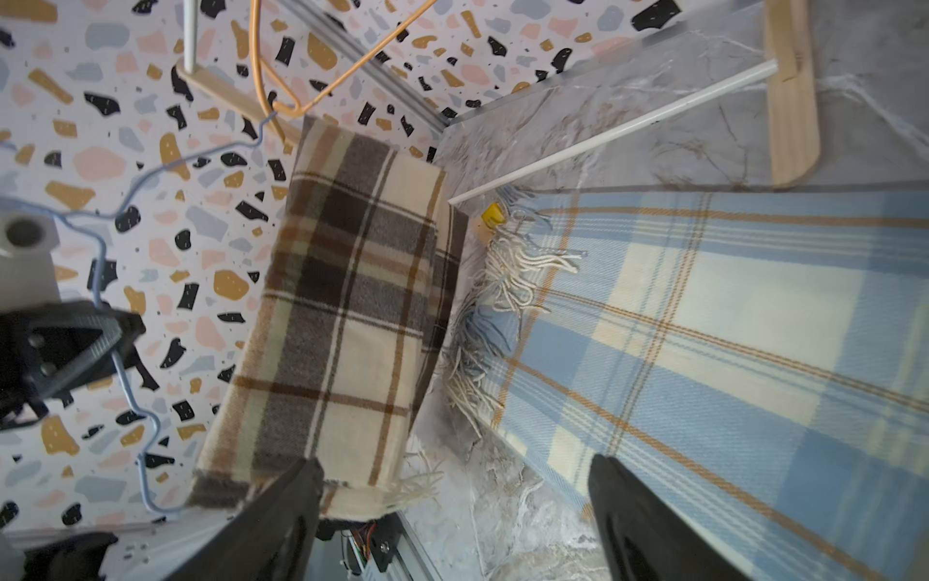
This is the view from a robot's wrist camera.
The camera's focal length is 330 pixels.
How deep is the brown scarf seen at x=347, y=312 relative to the fingertips, in the gripper's pointing direction? No need to be exact. -> 230 mm
do i go right to grab the blue scarf seen at x=704, y=352? (Y/N) -> Y
Where's the brown scarf seen at x=347, y=312 relative to the claw, left or right? -> left
